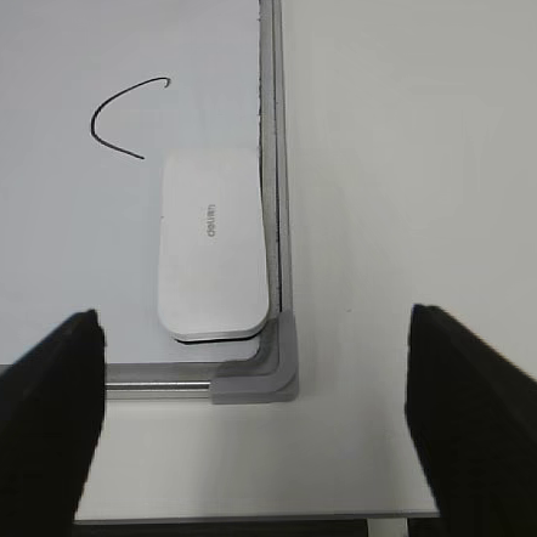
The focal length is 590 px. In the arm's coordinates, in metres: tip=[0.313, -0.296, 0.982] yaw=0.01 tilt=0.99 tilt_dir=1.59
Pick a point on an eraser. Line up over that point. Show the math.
Eraser: pixel (214, 247)
Where the gripper would land: (249, 499)
Gap right in the image ≈ -0.021 m
Gap up in the image ≈ 0.139 m
Image right, in the arm's axes = (cos(yaw), sin(yaw)) = (cos(0.01), sin(0.01)) = (1.000, 0.010)
Image up, in the arm's axes = (-sin(yaw), cos(yaw)) = (-0.010, 1.000)
Move = gap right × image right + gap up × image up = -0.021 × (1.000, 0.010) + 0.139 × (-0.010, 1.000) = (-0.022, 0.139) m
Target = tip + move = (0.313, -0.296) + (-0.022, 0.139) = (0.291, -0.157) m
Length of the move = √((-0.022)² + 0.139²) = 0.141 m
Lined up before the move (within 0.02 m)? 0.141 ≥ 0.02, so no
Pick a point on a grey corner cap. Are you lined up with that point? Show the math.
Grey corner cap: pixel (264, 372)
Where the gripper would land: (249, 499)
Gap right in the image ≈ 0.008 m
Gap up in the image ≈ 0.061 m
Image right, in the arm's axes = (cos(yaw), sin(yaw)) = (cos(0.01), sin(0.01)) = (1.000, 0.010)
Image up, in the arm's axes = (-sin(yaw), cos(yaw)) = (-0.010, 1.000)
Move = gap right × image right + gap up × image up = 0.008 × (1.000, 0.010) + 0.061 × (-0.010, 1.000) = (0.007, 0.061) m
Target = tip + move = (0.313, -0.296) + (0.007, 0.061) = (0.320, -0.235) m
Length of the move = √(0.007² + 0.061²) = 0.061 m
Lined up (within 0.02 m)? 0.061 ≥ 0.02, so no
